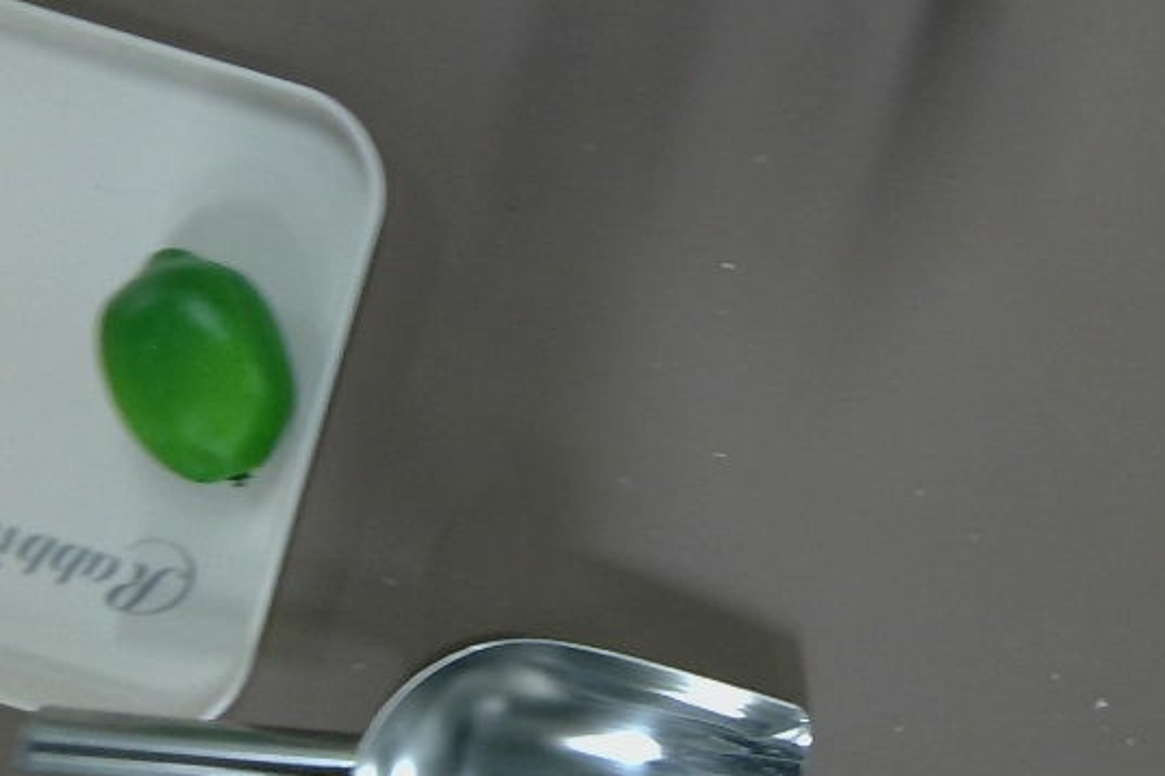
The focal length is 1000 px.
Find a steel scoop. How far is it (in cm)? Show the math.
Location: (529, 753)
Opposite edges: (18, 753), (805, 753)
Apparent span = 805 - 18 = 787 px
Physical span ≈ 23.9 cm
Depth = focal length · physical span / apparent span = 1000 · 23.9 / 787 = 30.4 cm
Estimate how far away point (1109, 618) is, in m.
0.349
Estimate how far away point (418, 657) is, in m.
0.344
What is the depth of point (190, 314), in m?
0.292
